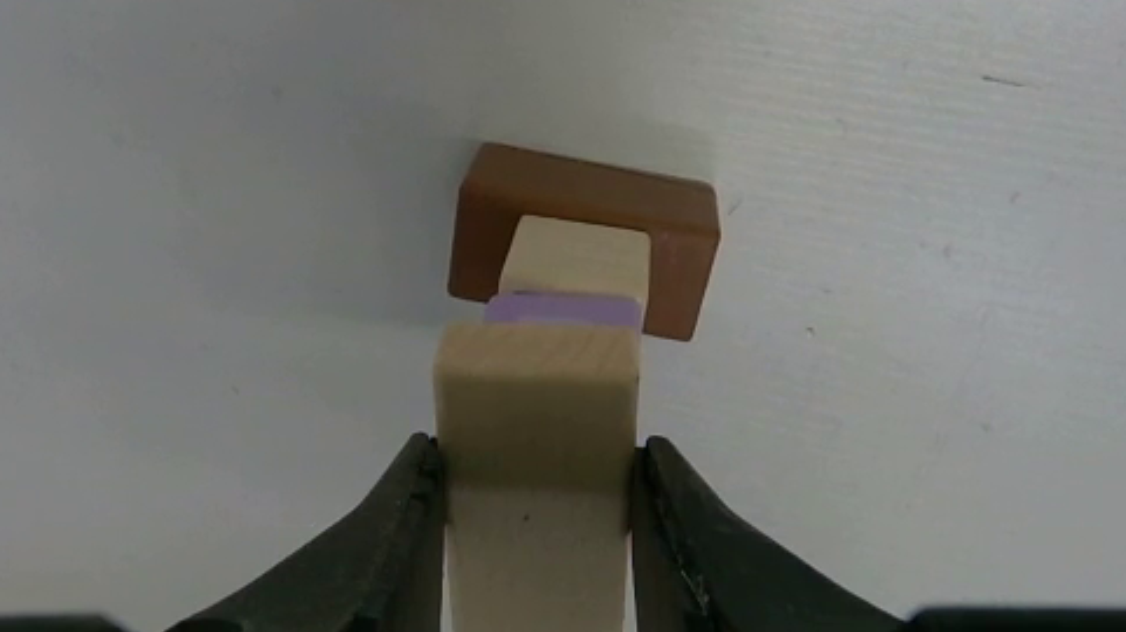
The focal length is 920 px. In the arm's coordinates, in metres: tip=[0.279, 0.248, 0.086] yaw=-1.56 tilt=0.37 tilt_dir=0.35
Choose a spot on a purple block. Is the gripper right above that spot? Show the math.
Purple block: at (605, 307)
Going straight down, the gripper lands at: (539, 452)
Error right in the picture ≈ 0.008 m
Error up in the picture ≈ 0.007 m
Picture right, in the arm's axes = (cos(yaw), sin(yaw)) = (cos(-1.56), sin(-1.56)) = (0.011, -1.000)
Picture up, in the arm's axes = (-sin(yaw), cos(yaw)) = (1.000, 0.011)
Move = error right × picture right + error up × picture up = 0.008 × (0.011, -1.000) + 0.007 × (1.000, 0.011) = (0.007, -0.008) m
New position = tip + move = (0.279, 0.248) + (0.007, -0.008) = (0.286, 0.240) m
Distance to move = √(0.007² + (-0.008)²) = 0.011 m
Lined up (within 0.02 m)? 0.011 < 0.02, so yes
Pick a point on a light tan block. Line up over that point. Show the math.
Light tan block: at (565, 256)
Going straight down, the gripper lands at: (539, 452)
Error right in the picture ≈ -0.002 m
Error up in the picture ≈ 0.009 m
Picture right, in the arm's axes = (cos(yaw), sin(yaw)) = (cos(-1.56), sin(-1.56)) = (0.011, -1.000)
Picture up, in the arm's axes = (-sin(yaw), cos(yaw)) = (1.000, 0.011)
Move = error right × picture right + error up × picture up = -0.002 × (0.011, -1.000) + 0.009 × (1.000, 0.011) = (0.009, 0.002) m
New position = tip + move = (0.279, 0.248) + (0.009, 0.002) = (0.288, 0.250) m
Distance to move = √(0.009² + 0.002²) = 0.009 m
Already lined up (within 0.02 m)? 0.009 < 0.02, so yes
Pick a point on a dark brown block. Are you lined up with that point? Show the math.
Dark brown block: at (511, 183)
Going straight down, the gripper lands at: (539, 452)
Error right in the picture ≈ -0.017 m
Error up in the picture ≈ 0.016 m
Picture right, in the arm's axes = (cos(yaw), sin(yaw)) = (cos(-1.56), sin(-1.56)) = (0.011, -1.000)
Picture up, in the arm's axes = (-sin(yaw), cos(yaw)) = (1.000, 0.011)
Move = error right × picture right + error up × picture up = -0.017 × (0.011, -1.000) + 0.016 × (1.000, 0.011) = (0.016, 0.017) m
New position = tip + move = (0.279, 0.248) + (0.016, 0.017) = (0.295, 0.265) m
Distance to move = √(0.016² + 0.017²) = 0.023 m
Lined up (within 0.02 m)? 0.023 ≥ 0.02, so no
